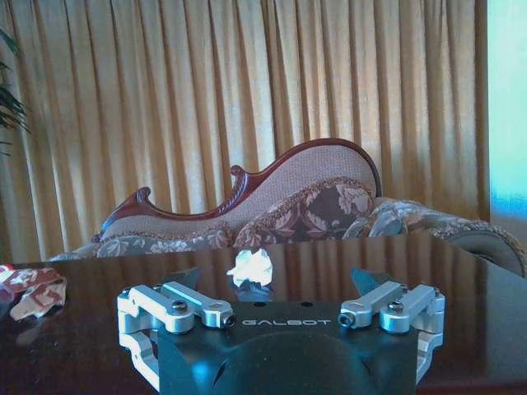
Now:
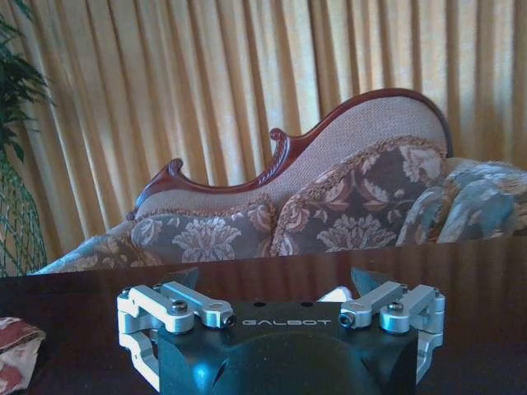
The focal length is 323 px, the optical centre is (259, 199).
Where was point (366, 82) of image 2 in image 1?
[315, 132]
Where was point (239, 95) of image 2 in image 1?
[205, 134]
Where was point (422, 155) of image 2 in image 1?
[354, 192]
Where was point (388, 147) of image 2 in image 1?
[327, 185]
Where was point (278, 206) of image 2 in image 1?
[235, 232]
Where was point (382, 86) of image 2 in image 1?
[327, 136]
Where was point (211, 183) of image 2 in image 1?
[174, 211]
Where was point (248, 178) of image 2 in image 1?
[209, 207]
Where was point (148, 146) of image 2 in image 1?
[116, 175]
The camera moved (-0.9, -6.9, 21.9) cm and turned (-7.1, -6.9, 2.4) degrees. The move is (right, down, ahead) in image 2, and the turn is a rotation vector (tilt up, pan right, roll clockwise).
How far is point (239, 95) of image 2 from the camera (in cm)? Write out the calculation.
Same point in image 1: (205, 134)
Lens distortion: small
With the camera's turn undone = (205, 134) rotated by (7.1, 6.9, -2.4) degrees = (240, 94)
Shift in x = 240 - 239 = 1 px, too small to triangulate
Estimated depth ≈ 209.8 cm
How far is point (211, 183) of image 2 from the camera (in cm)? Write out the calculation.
Same point in image 1: (174, 211)
Lens distortion: small
With the camera's turn undone = (174, 211) rotated by (7.1, 6.9, -2.4) degrees = (214, 174)
Shift in y = 174 - 183 = -9 px, too small to triangulate
Estimated depth ≈ 225.2 cm
